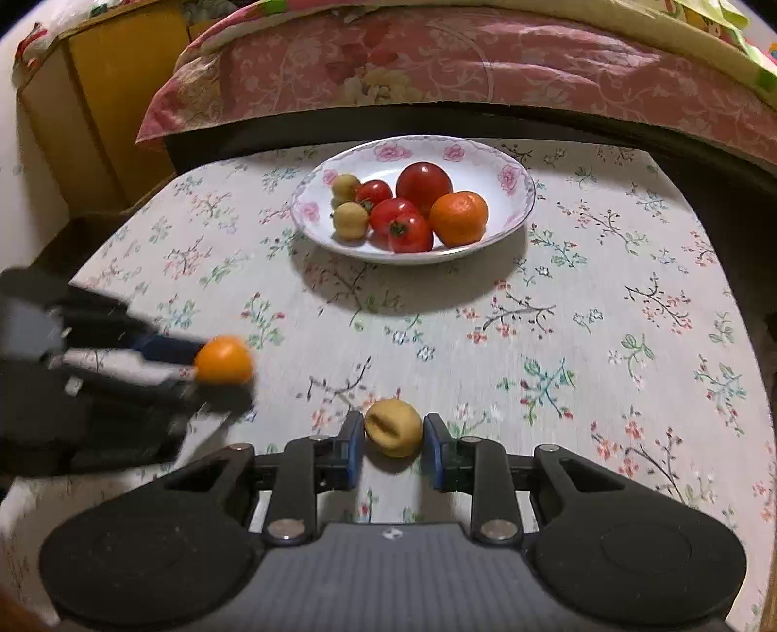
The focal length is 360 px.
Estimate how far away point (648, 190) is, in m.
0.273
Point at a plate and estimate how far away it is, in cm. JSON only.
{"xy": [519, 204], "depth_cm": 23.5}
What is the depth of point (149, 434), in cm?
10.9
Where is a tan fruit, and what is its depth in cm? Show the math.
Position in the image: (393, 427)
Edges: (392, 397), (394, 458)
Apparent span = √((394 - 392)² + (458 - 397)²) = 61 px
True span ≈ 2.6 cm
Depth = focal length × true span / apparent span = 360 × 2.6 / 61 = 15.3 cm
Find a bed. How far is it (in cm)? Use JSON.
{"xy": [437, 63], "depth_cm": 27.6}
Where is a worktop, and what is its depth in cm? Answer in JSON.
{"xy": [606, 340], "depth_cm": 19.0}
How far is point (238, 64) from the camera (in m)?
0.328
